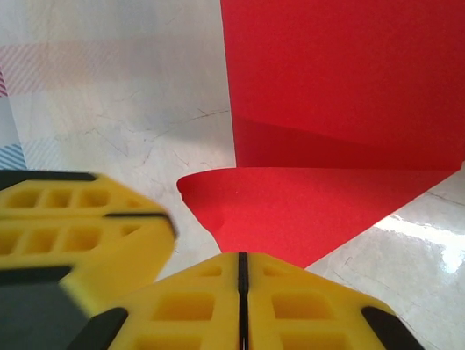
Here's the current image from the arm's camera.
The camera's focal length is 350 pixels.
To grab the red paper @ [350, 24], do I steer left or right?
right
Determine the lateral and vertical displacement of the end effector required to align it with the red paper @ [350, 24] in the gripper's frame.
34 mm to the right, 57 mm up
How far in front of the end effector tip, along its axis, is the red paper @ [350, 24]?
48 mm
